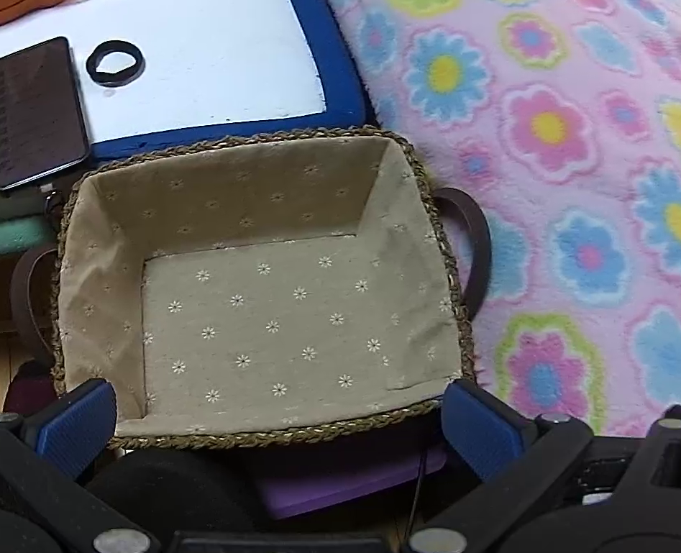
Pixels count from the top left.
1. Which is nearer to the camera, would you say: the lined basket at (429, 200) or the white worktop at (206, 8)?
the lined basket
2. Report the depth value at the point at (439, 374).
31 cm
3. Checking: how far is the flowered blanket at (566, 64) from my camera right now?
32 cm
4. Of the two, the point at (151, 139) and the point at (482, 236), which is closest to the camera?
the point at (482, 236)
5. In the actual world, the white worktop at (206, 8) is how far from the flowered blanket at (566, 64)?
32 cm
6. Checking: how far is the point at (262, 489) from my camera right now?
34 cm
7. Can you tell me whether the point at (433, 2) or the point at (547, 93) is closer to the camera?
the point at (547, 93)
8. Need depth of the point at (395, 50) from the camera.
37 cm
